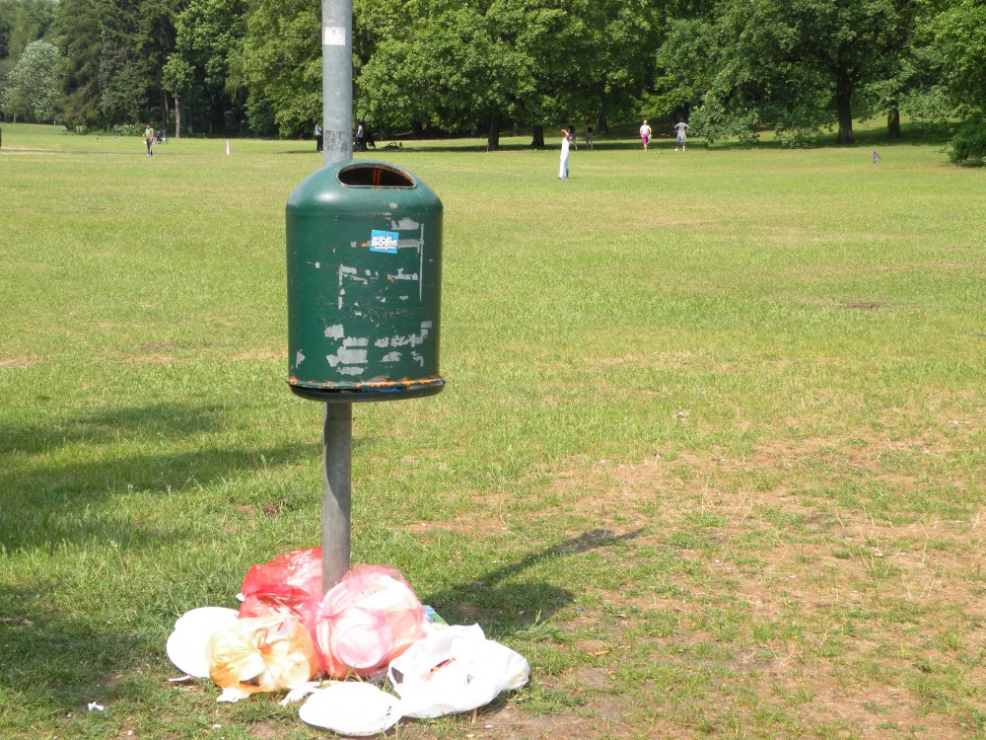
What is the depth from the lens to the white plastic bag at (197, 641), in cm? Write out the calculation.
Edges: (222, 607), (189, 676)
True size parallel to the image plane ≈ 29.0 cm
Size in the image = sqrt((222 - 189)^2 + (676 - 607)^2) = 76 px
Focal length ≈ 1180 px
Distance = focal length * true size / size in the image = 1180 * 29.0 / 76 = 450.3 cm
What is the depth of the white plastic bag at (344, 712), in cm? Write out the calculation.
Edges: (309, 695), (398, 721)
True size parallel to the image plane ≈ 31.4 cm
Size in the image = sqrt((398 - 309)^2 + (721 - 695)^2) = 93 px
Distance = focal length * true size / size in the image = 1180 * 31.4 / 93 = 398.4 cm
